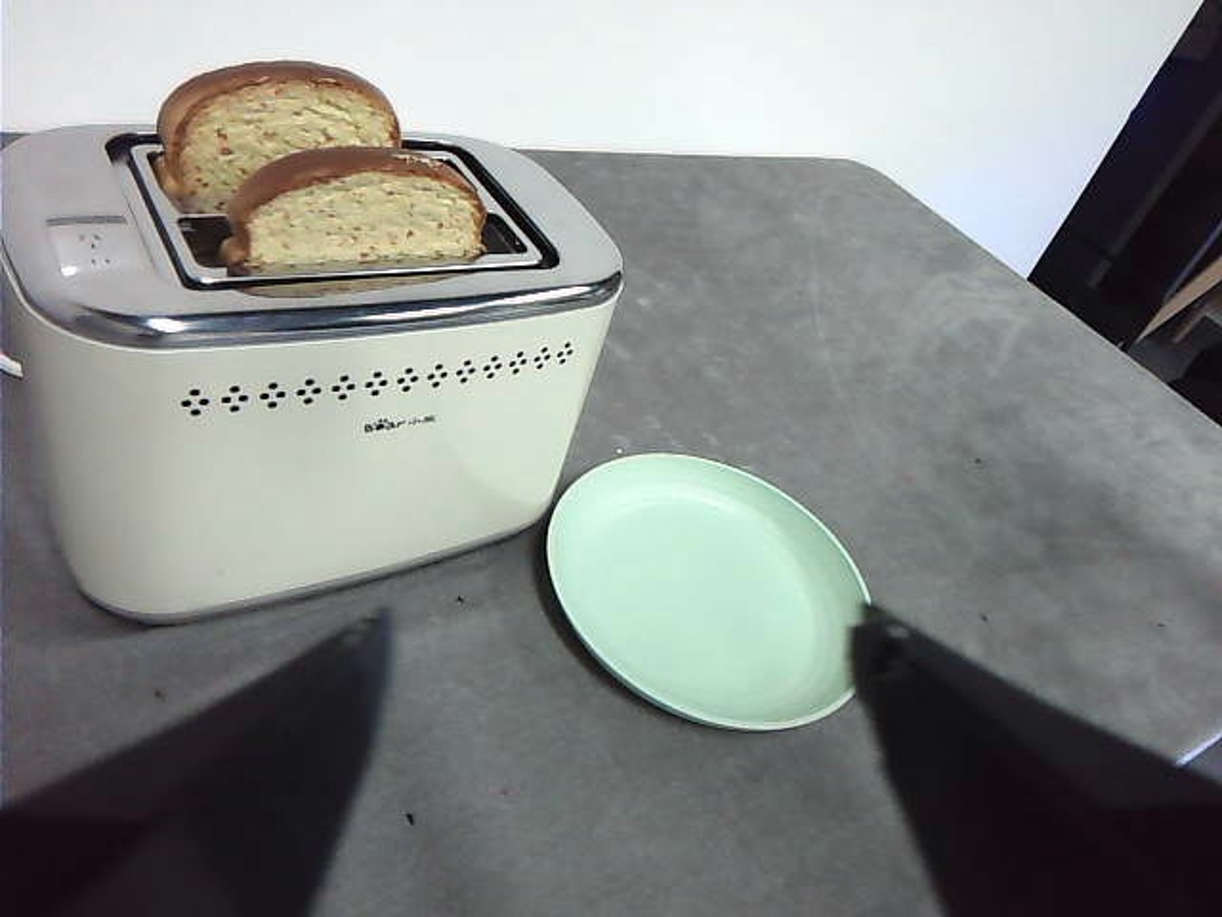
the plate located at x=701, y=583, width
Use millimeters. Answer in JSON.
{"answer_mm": 193}

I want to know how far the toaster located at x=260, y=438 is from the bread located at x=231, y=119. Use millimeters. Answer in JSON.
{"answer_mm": 136}

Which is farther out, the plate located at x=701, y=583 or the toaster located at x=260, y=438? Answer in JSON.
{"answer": "plate"}

